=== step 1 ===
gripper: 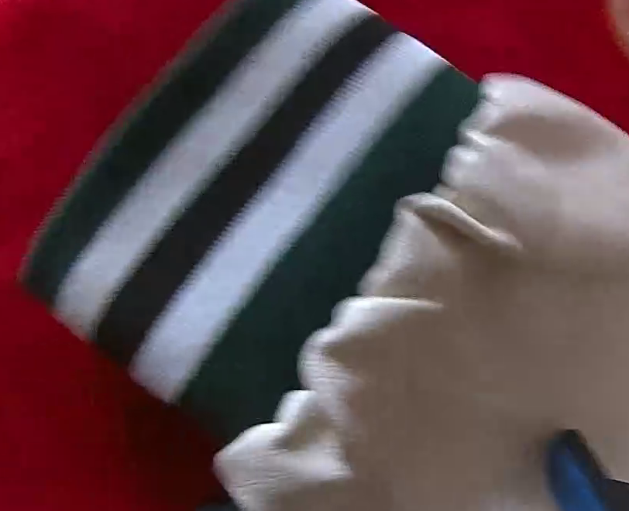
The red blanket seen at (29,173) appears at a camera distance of 0.130 metres.
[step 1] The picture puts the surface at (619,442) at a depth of 0.090 metres.
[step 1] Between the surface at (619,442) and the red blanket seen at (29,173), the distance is 0.183 metres.
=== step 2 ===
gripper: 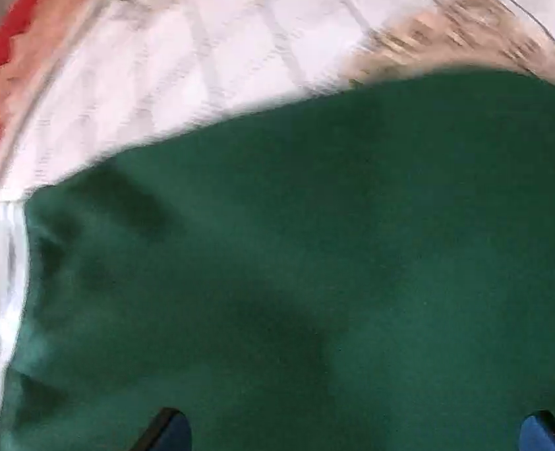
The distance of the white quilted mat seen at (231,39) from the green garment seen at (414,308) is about 0.240 metres.
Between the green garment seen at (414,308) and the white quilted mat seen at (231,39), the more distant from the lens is the white quilted mat.
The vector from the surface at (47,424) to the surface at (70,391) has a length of 0.032 metres.
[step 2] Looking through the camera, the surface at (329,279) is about 0.173 metres away.
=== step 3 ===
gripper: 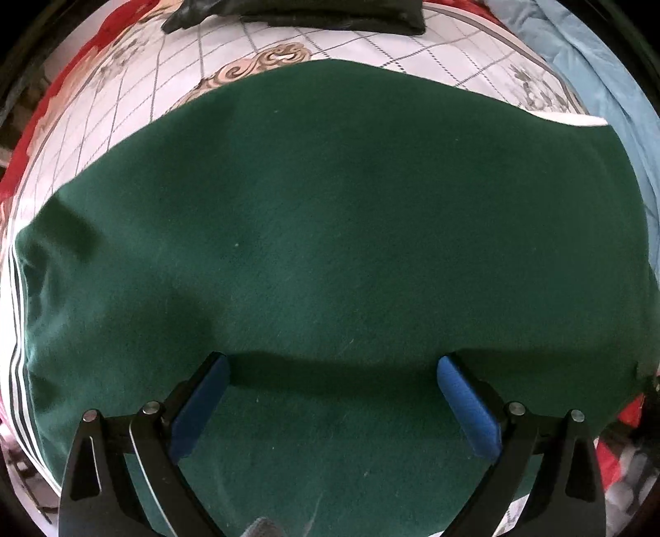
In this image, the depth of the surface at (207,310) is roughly 0.114 metres.
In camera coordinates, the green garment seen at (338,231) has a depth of 0.119 metres.
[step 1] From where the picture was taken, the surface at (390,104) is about 0.102 metres away.
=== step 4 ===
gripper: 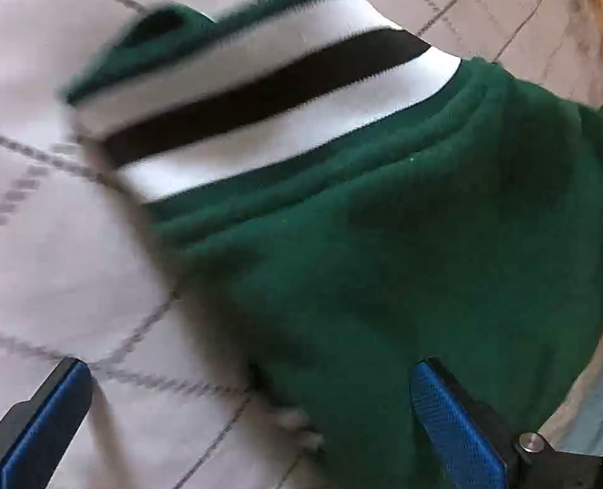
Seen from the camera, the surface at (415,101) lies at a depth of 0.109 metres.
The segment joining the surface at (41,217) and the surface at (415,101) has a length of 0.112 metres.
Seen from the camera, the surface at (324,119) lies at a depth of 0.105 metres.
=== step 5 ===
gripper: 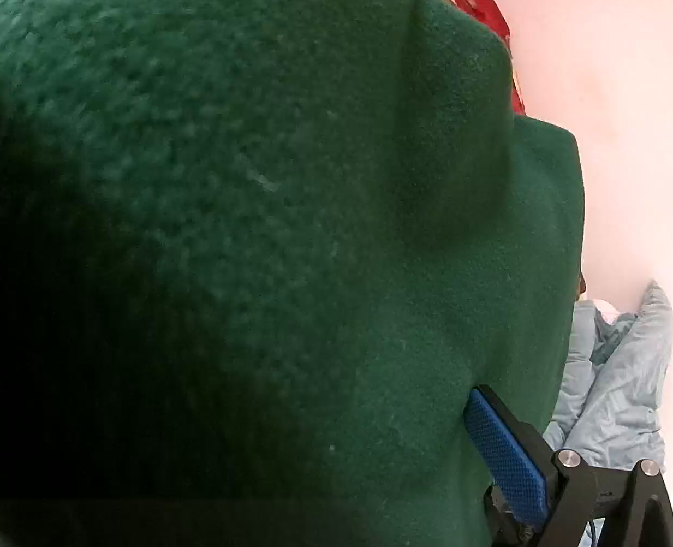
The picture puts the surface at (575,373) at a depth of 0.554 metres.
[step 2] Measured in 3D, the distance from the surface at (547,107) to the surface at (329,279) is 0.137 metres.
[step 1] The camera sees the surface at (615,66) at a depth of 0.124 metres.
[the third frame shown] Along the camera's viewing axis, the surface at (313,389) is 0.109 metres out.
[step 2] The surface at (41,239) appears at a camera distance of 0.260 metres.
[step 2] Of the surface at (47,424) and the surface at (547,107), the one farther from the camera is the surface at (47,424).
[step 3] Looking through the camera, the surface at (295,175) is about 0.124 metres away.
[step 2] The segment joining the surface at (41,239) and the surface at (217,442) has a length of 0.198 metres.
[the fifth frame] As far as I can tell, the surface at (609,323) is 0.624 metres from the camera.
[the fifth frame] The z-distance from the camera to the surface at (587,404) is 0.581 metres.
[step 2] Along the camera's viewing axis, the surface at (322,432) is 0.148 metres out.
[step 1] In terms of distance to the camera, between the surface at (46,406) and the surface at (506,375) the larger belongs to the surface at (46,406).
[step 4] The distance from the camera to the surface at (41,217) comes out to 0.084 metres.
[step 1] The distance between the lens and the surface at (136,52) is 0.133 metres.
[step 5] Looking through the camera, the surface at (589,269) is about 0.860 metres away.
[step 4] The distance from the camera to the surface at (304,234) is 0.105 metres.
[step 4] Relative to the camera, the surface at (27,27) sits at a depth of 0.073 metres.
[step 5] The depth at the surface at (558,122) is 0.764 metres.
